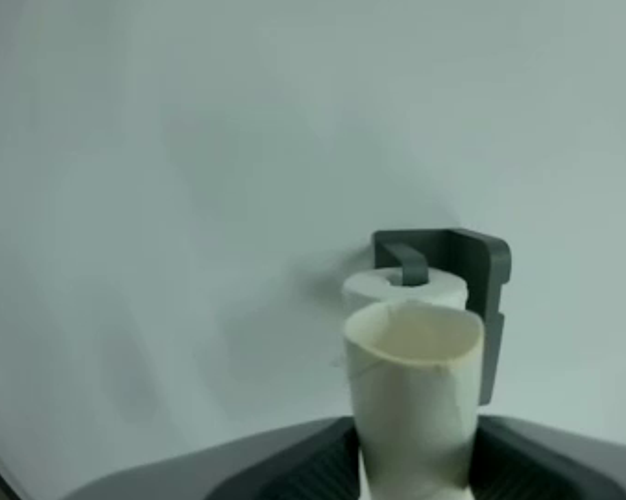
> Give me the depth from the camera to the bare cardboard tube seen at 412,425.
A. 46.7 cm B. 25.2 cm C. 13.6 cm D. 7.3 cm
D
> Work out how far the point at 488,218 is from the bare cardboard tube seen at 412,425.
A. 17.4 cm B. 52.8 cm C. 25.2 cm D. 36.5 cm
C
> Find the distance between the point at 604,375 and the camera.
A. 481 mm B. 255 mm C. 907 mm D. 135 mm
B
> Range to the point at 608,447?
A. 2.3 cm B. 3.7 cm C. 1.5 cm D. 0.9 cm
B
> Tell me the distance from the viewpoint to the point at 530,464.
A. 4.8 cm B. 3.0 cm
A
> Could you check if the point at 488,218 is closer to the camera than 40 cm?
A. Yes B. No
A
